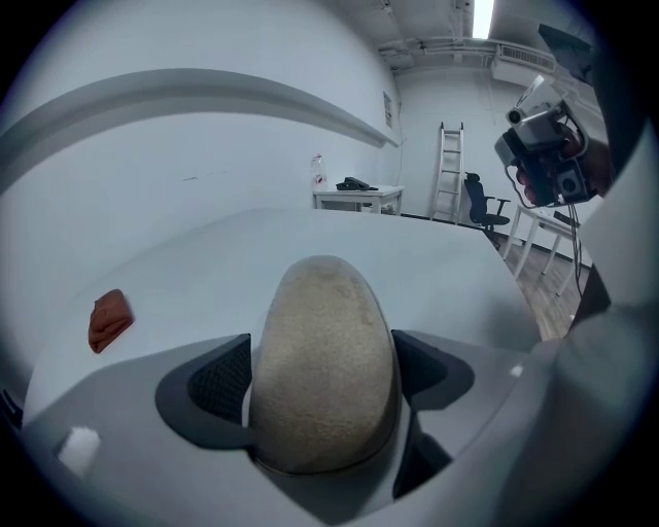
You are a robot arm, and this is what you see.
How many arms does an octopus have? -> Eight arms.
Is the spot located at 323,360 more remote from the camera than point 384,196? Answer yes or no. -> no
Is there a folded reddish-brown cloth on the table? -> Yes, a reddish-brown cloth is on the left side of the table.
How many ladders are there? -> There is one ladder.
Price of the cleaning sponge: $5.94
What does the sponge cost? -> The cleaning sponge costs $5.94.
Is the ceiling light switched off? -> No, it's on.
